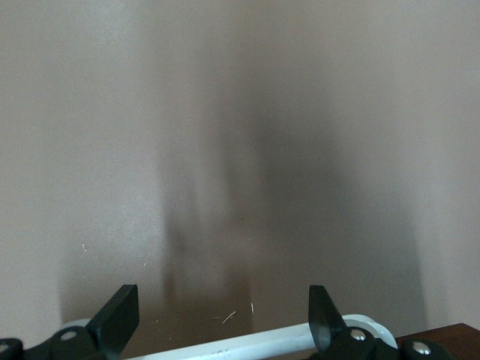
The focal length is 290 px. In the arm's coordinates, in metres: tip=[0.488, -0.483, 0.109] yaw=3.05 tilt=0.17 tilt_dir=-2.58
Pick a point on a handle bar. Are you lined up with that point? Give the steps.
Handle bar: pixel (247, 344)
Where the gripper would land: (215, 249)
Offset right in the image: about 0.010 m
Offset up in the image: about -0.016 m
Image right, in the arm's axes = (cos(yaw), sin(yaw)) = (cos(3.05), sin(3.05)) = (-0.996, 0.091)
Image up, in the arm's axes = (-sin(yaw), cos(yaw)) = (-0.091, -0.996)
Move = offset right * image right + offset up * image up = 0.010 * (-0.996, 0.091) + (-0.016) * (-0.091, -0.996) = (-0.009, 0.017) m
Target = tip + move = (0.488, -0.483) + (-0.009, 0.017) = (0.479, -0.466) m
Length of the move = sqrt((-0.009)^2 + 0.017^2) = 0.019 m
Lined up (within 0.02 m)? 0.019 < 0.02, so yes
